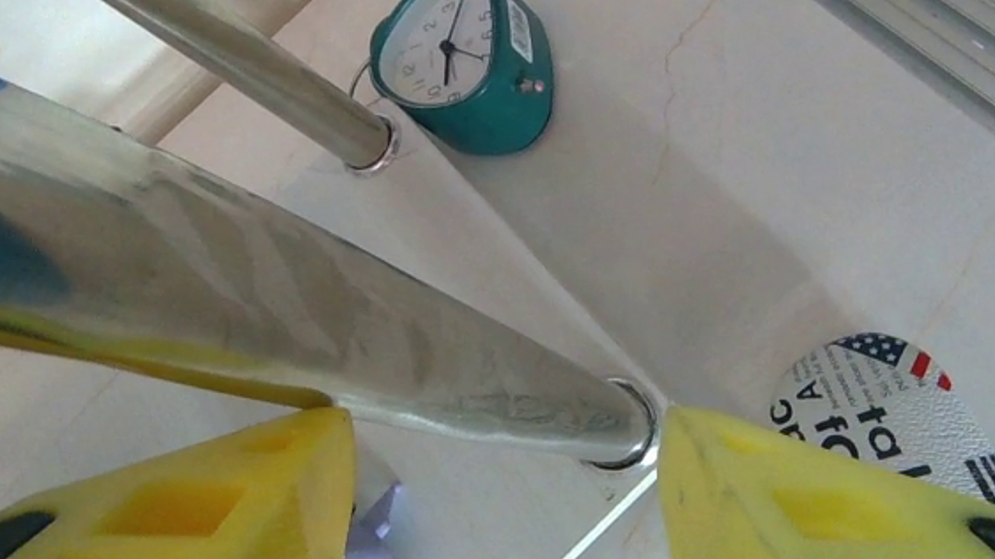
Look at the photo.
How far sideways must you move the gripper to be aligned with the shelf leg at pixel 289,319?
left 2.8 centimeters
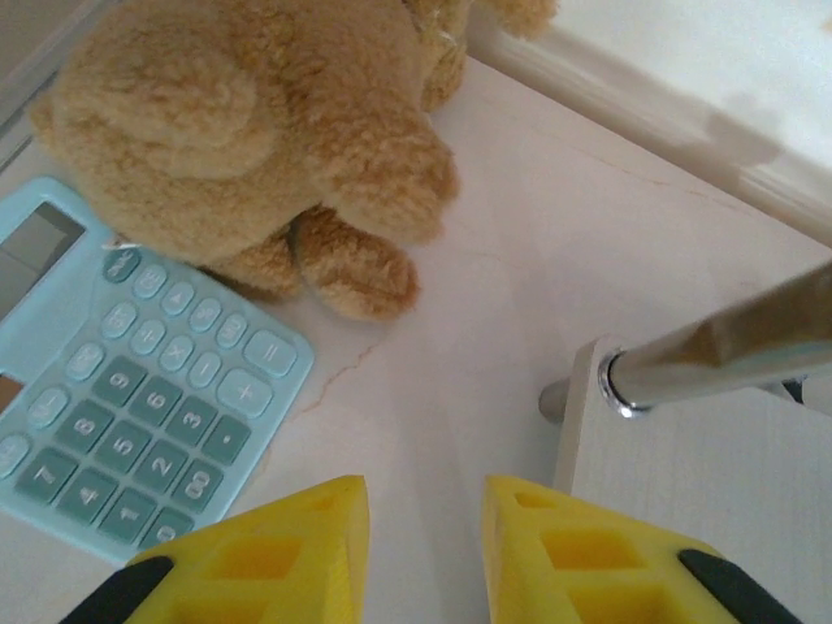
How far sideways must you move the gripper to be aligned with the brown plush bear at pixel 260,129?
left 5.3 centimeters
